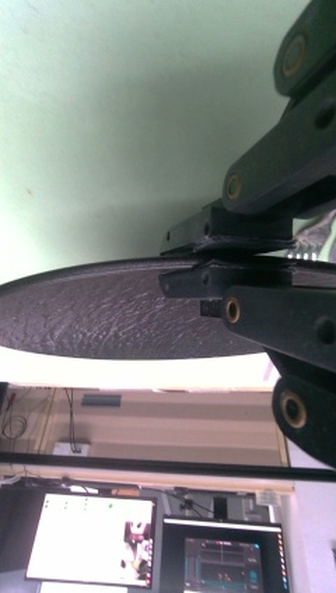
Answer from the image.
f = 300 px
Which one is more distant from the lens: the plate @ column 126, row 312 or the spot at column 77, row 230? the spot at column 77, row 230
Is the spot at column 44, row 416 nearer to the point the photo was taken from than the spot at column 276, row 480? nope
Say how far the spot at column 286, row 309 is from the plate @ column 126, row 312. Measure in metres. ~0.129 m
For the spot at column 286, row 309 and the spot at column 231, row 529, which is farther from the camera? the spot at column 231, row 529
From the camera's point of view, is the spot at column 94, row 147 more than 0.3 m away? nope
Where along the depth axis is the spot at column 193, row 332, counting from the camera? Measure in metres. ~0.207 m
